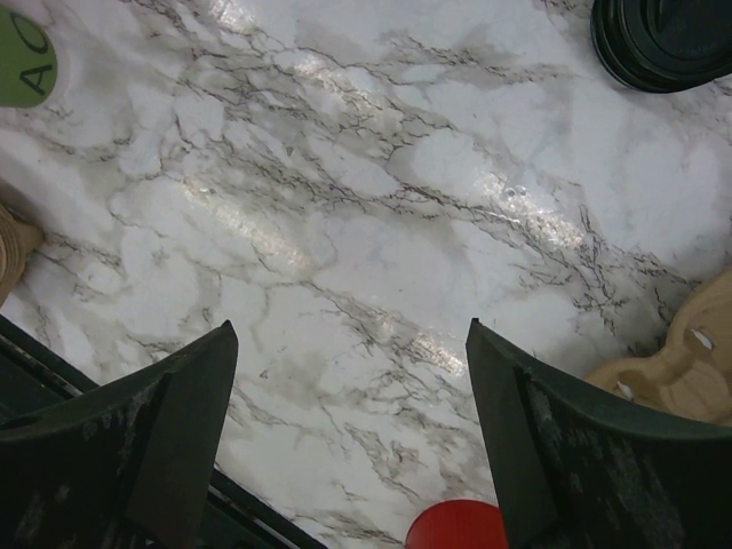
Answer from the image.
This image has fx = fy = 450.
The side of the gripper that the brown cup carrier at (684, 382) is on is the right.
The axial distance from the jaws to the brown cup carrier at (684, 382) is 49 mm.
